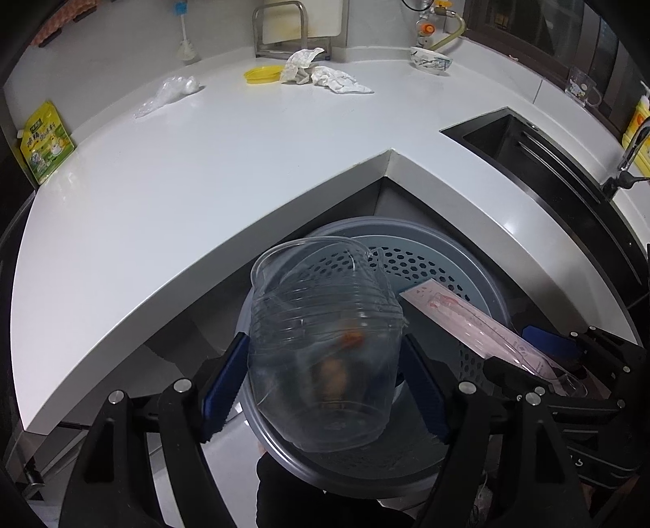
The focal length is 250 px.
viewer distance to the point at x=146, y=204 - 6.9 inches
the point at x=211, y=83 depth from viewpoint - 14.2 inches
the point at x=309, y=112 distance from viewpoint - 10.1 inches
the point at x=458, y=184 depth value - 7.7 inches
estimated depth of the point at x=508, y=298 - 8.4 inches
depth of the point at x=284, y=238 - 8.2 inches
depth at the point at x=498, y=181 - 8.1 inches
